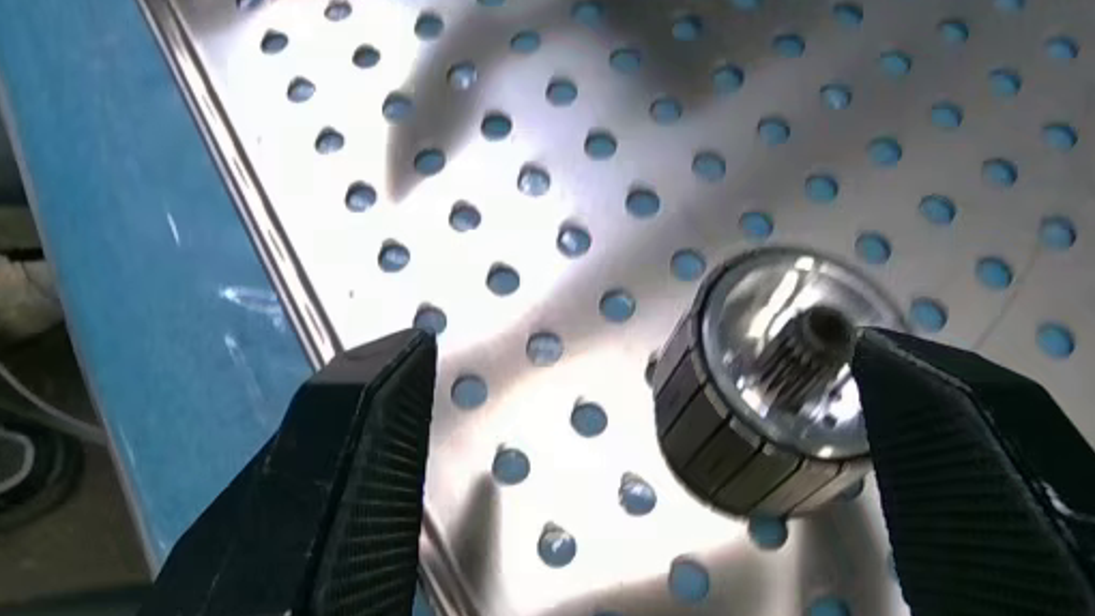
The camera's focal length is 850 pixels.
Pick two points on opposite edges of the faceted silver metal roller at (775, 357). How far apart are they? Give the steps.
Actual size ≈ 4.0 cm
Edges: (741, 513), (799, 249)
Apparent size = √((799 - 741)² + (513 - 249)²) = 270 px
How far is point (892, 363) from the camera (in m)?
0.092
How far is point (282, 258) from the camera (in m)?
0.152
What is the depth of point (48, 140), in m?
0.164
